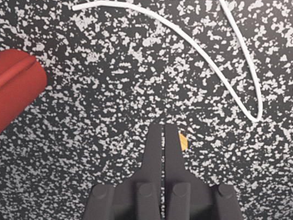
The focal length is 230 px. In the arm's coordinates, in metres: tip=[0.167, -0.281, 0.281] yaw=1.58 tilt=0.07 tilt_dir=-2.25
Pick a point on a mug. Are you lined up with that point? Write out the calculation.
Mug: pixel (16, 87)
Where the gripper would land: (172, 28)
Error right in the picture: about -0.184 m
Error up in the picture: about -0.061 m
Picture right, in the arm's axes = (cos(yaw), sin(yaw)) = (cos(1.58), sin(1.58)) = (-0.009, 1.000)
Picture up, in the arm's axes = (-sin(yaw), cos(yaw)) = (-1.000, -0.009)
Move = error right * picture right + error up * picture up = -0.184 * (-0.009, 1.000) + (-0.061) * (-1.000, -0.009) = (0.063, -0.183) m
Target = tip + move = (0.167, -0.281) + (0.063, -0.183) = (0.230, -0.464) m
Length of the move = sqrt(0.063^2 + (-0.183)^2) = 0.194 m
Lined up (within 0.02 m)? 0.194 >= 0.02, so no
